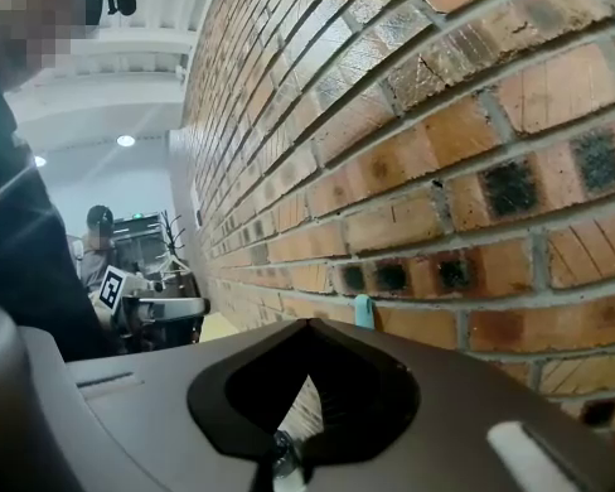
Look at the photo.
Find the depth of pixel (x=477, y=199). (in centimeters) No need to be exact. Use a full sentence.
Measured from the camera, pixel (x=477, y=199) is 12 cm away.
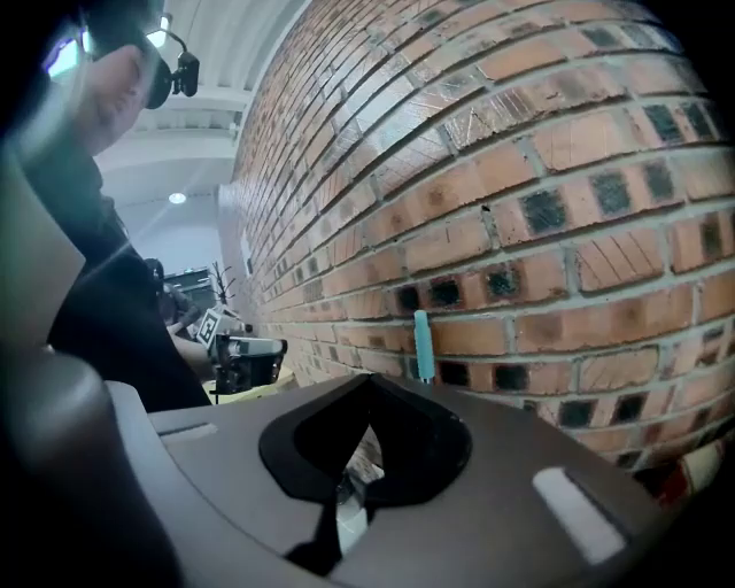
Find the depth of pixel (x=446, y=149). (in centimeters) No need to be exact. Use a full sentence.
Measured from the camera, pixel (x=446, y=149) is 16 cm away.
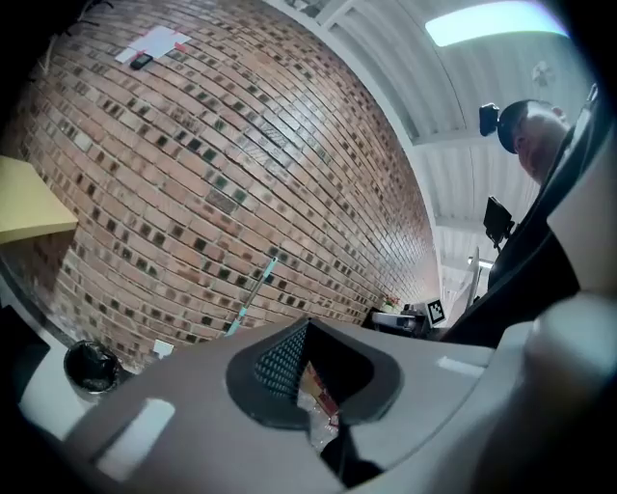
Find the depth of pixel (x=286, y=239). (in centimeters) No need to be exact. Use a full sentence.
Measured from the camera, pixel (x=286, y=239) is 67 cm away.
